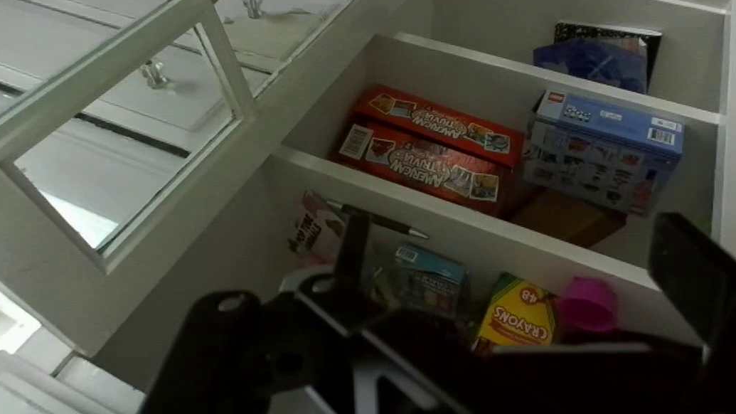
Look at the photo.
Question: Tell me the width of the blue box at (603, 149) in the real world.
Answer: about 19.4 centimeters

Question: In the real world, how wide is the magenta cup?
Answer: about 5.9 centimeters

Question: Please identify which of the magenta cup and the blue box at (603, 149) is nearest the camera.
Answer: the magenta cup

